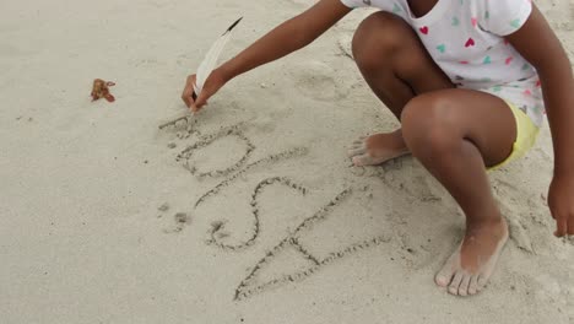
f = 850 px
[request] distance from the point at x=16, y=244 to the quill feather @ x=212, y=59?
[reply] 0.6 m
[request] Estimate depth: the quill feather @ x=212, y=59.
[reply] 1.8 m
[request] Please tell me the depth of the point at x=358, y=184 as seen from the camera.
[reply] 1.7 m
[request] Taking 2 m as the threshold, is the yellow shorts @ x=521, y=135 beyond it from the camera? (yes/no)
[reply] no
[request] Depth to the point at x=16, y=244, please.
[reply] 1.6 m
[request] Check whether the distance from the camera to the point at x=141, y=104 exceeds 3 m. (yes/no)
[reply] no
